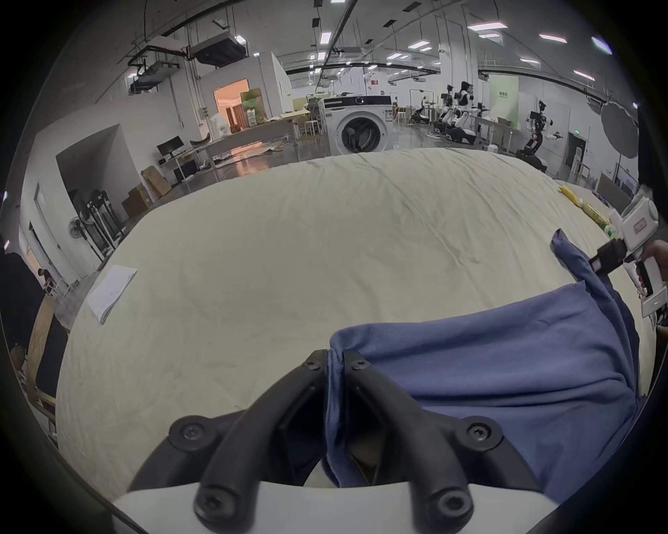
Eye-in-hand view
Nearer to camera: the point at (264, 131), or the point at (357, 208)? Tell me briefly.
Going with the point at (357, 208).

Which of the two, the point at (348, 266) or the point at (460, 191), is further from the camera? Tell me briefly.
Probably the point at (460, 191).

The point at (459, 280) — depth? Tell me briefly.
Looks like 0.204 m.

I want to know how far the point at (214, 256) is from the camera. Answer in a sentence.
That's 0.290 m.

